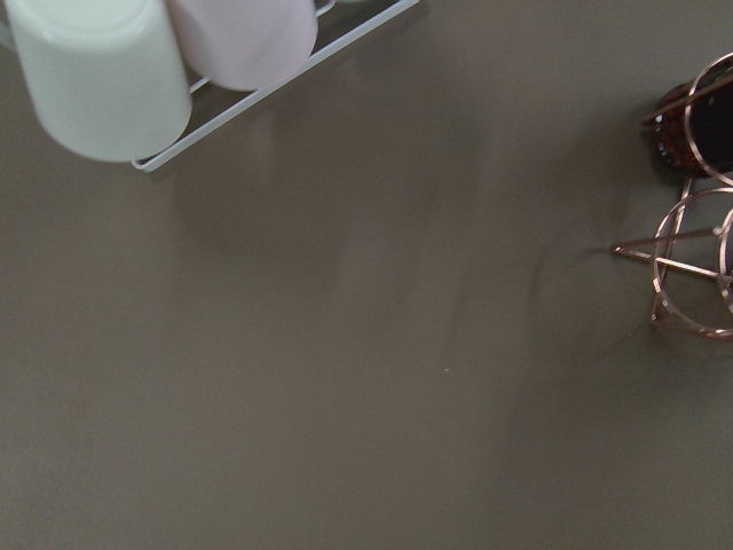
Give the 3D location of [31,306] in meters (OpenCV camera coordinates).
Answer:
(-0.205, 0.017, 0.324)

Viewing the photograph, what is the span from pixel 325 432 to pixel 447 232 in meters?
0.14

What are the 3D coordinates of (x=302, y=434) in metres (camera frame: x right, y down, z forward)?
(-0.040, 0.098, 0.332)

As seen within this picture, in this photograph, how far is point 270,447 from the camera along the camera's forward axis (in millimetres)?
332

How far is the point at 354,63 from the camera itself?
31.4cm

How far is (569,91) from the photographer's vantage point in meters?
0.32

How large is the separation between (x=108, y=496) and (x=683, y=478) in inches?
14.29

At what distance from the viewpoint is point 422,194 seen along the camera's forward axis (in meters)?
0.32

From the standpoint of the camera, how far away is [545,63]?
315mm

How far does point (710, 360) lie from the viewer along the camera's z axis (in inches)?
12.97

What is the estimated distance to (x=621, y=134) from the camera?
31.8 centimetres

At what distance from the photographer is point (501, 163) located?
319 mm

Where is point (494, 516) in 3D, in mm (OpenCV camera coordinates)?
(80, 151, 337)

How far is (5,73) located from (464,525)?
0.39 m

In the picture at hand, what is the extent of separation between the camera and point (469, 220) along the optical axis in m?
0.32

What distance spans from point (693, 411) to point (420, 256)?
19.7 centimetres

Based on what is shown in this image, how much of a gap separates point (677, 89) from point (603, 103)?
4.3cm

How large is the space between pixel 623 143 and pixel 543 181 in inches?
2.08
